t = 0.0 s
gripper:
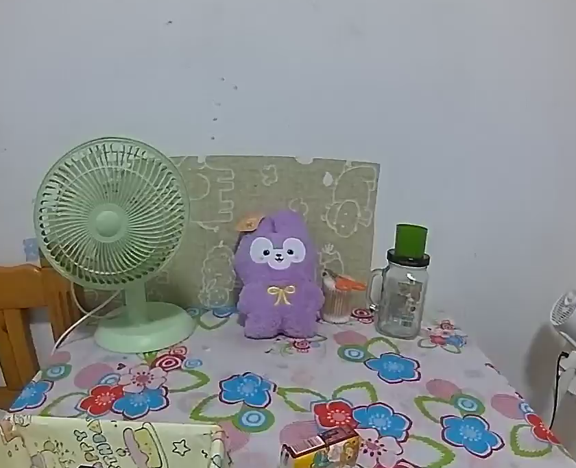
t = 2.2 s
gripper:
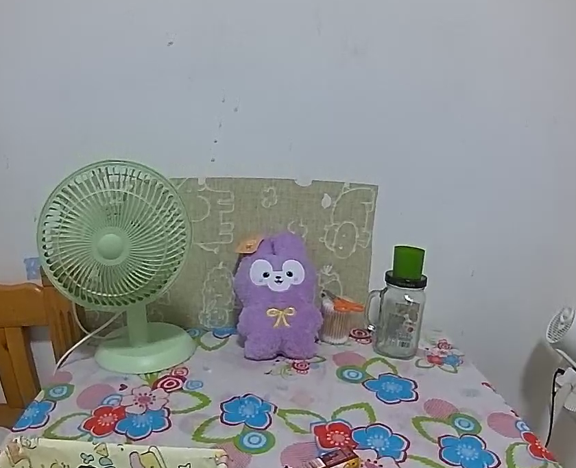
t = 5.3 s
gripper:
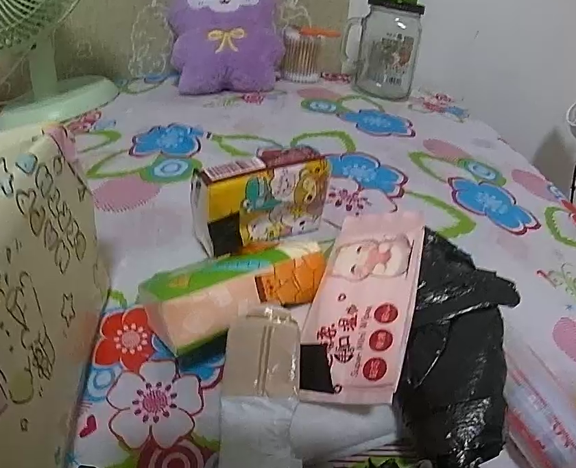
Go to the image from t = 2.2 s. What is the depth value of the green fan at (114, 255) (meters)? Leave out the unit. 0.522
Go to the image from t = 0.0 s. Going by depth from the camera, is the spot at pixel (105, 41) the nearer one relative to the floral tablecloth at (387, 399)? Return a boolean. False
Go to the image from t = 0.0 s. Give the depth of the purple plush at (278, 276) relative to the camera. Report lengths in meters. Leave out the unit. 0.673
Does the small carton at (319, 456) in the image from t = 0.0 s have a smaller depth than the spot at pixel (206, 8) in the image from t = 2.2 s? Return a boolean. True
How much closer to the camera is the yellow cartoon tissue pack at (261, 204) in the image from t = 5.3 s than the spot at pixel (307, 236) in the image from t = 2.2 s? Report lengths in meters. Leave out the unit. 0.563
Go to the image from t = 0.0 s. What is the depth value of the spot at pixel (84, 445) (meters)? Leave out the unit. 0.281
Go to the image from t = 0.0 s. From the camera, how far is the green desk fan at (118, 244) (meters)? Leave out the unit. 0.528
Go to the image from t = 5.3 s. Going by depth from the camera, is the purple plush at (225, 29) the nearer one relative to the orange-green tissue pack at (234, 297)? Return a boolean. False
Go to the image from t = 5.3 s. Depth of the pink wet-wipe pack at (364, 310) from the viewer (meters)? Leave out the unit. 0.151
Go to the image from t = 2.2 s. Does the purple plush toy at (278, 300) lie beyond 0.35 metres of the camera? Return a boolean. True
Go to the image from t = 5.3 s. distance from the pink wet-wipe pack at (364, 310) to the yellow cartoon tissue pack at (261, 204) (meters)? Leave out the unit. 0.098
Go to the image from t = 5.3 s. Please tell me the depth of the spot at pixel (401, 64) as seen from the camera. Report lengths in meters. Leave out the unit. 0.509
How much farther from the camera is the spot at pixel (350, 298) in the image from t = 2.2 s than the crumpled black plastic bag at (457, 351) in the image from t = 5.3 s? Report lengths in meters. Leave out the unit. 0.676
